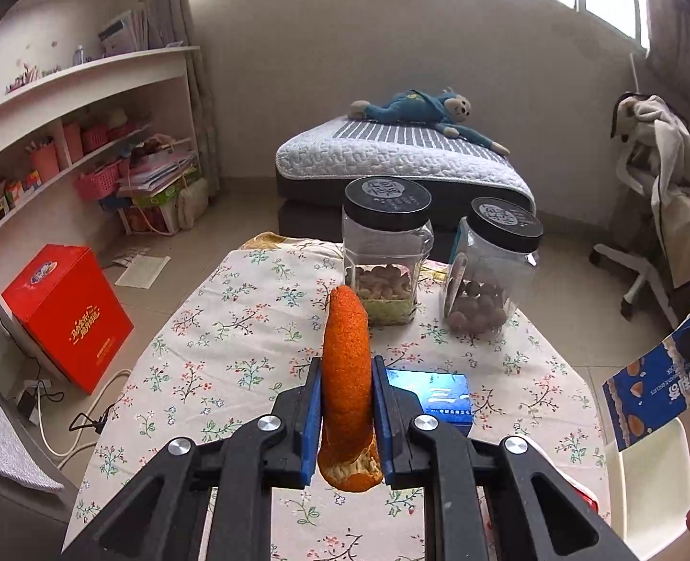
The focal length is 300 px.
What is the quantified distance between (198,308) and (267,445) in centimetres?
37.8

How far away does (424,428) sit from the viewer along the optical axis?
0.071m

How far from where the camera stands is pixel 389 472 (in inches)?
2.46

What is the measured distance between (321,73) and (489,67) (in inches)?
24.78

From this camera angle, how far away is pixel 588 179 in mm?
925

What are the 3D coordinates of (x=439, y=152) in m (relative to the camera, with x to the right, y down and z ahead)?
(0.195, -0.268, 0.553)

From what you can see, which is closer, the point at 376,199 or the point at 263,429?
the point at 263,429

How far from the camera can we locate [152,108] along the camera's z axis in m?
0.908

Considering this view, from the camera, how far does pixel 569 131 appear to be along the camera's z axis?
83.2 centimetres

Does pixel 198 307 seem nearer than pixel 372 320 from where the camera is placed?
No

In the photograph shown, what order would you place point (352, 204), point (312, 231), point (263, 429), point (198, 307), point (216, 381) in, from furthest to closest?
1. point (312, 231)
2. point (198, 307)
3. point (216, 381)
4. point (352, 204)
5. point (263, 429)

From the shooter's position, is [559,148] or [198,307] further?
[559,148]

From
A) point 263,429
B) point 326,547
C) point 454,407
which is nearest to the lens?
point 263,429

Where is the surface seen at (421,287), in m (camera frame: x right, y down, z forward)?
(0.113, 0.009, 0.426)

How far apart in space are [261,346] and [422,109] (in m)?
0.760

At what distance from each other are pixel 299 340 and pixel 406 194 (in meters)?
0.210

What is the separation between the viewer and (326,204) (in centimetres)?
64.2

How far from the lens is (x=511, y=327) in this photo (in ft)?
1.200

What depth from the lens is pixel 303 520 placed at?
19.6 centimetres

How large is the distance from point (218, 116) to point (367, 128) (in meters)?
0.778

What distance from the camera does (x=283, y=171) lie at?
607mm

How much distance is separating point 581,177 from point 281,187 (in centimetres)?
124.4

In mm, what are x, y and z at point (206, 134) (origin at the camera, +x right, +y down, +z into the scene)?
(-593, -635, 1061)
